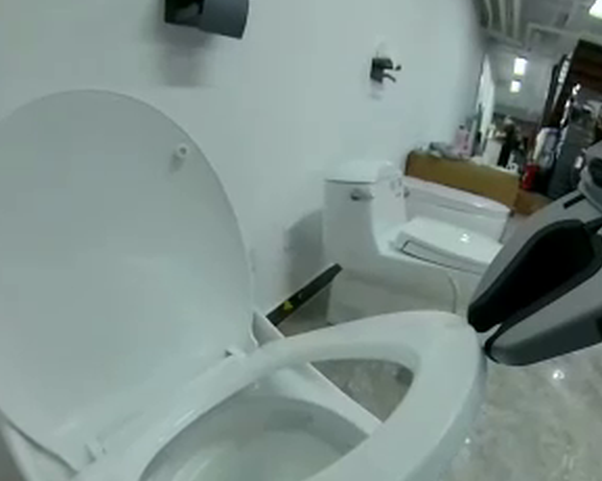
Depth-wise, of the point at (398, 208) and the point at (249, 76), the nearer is the point at (249, 76).
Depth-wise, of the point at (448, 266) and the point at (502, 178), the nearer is the point at (448, 266).
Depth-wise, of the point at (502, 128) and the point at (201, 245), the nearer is the point at (201, 245).
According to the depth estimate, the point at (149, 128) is 39.9 centimeters from the camera.
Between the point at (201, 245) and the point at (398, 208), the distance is 97.0 centimeters.
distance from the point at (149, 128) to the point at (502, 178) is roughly 228.3 centimeters
